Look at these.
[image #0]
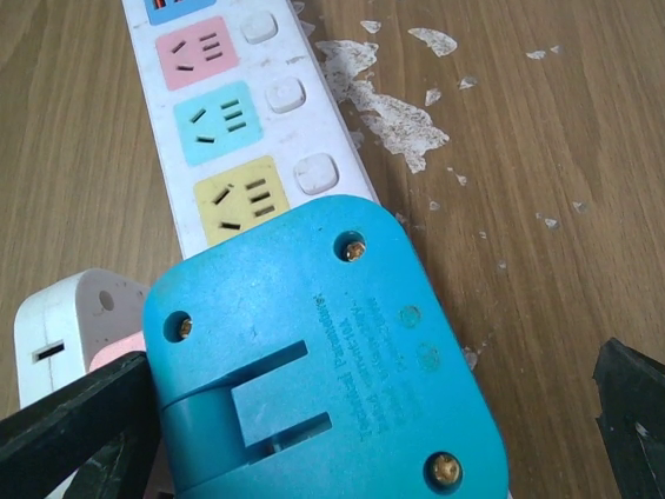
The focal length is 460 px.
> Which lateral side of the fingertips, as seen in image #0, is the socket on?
Left.
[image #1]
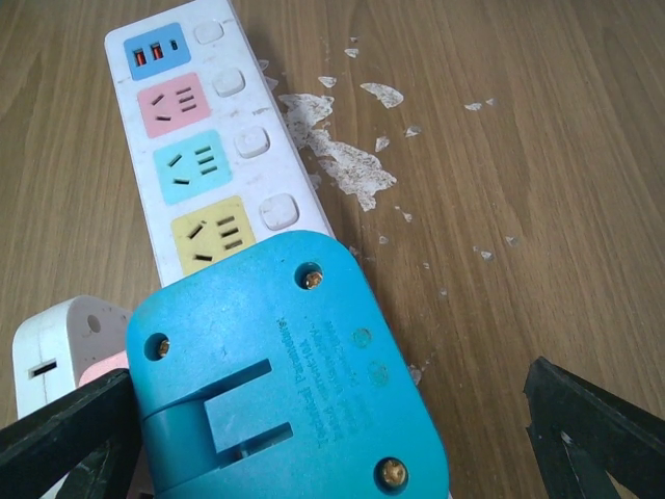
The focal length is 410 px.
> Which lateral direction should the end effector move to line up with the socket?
Left.
